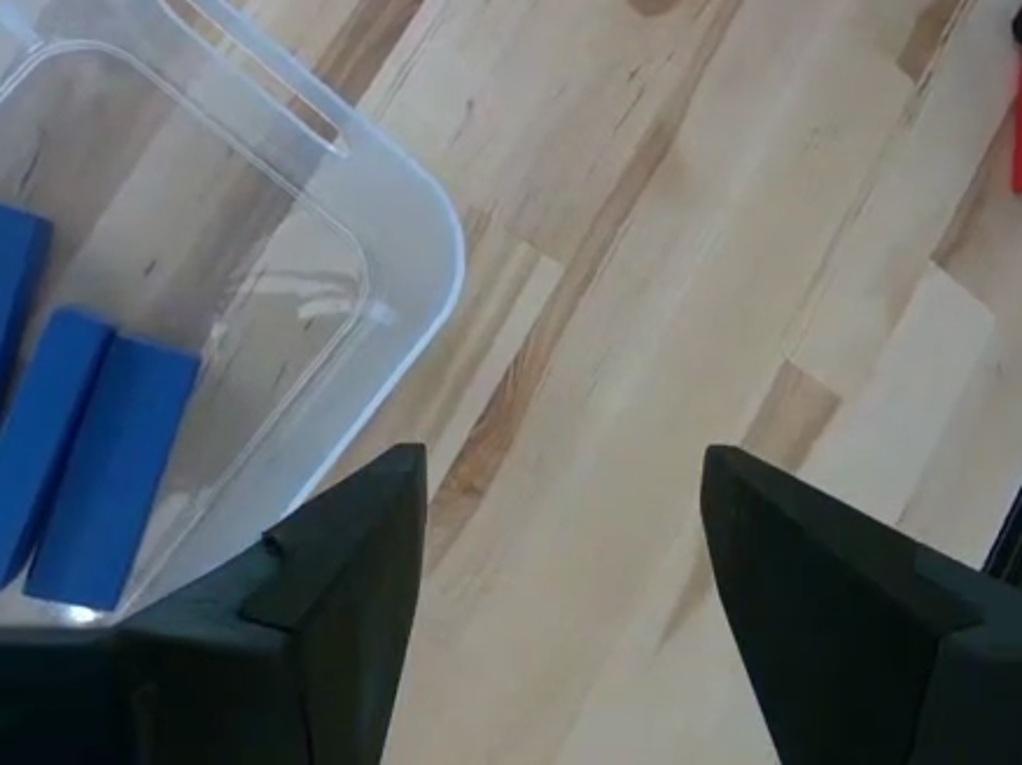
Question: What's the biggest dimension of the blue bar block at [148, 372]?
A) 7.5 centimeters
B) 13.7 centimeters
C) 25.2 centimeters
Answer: A)

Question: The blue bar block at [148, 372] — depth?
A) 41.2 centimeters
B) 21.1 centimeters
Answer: B)

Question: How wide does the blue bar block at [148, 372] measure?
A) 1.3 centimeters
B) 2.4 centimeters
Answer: B)

